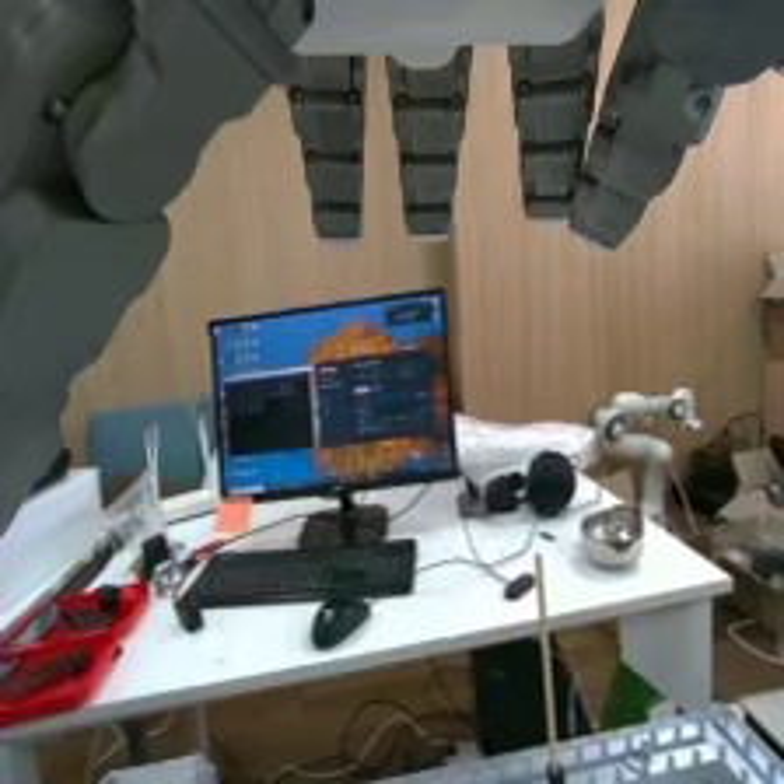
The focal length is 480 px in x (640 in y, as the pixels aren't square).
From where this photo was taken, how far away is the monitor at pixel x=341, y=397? 1096 millimeters.
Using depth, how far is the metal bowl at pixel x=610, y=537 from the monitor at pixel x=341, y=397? 594 millimeters.
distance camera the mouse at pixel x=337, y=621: 759 millimeters.
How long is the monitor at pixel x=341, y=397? 533 millimeters.
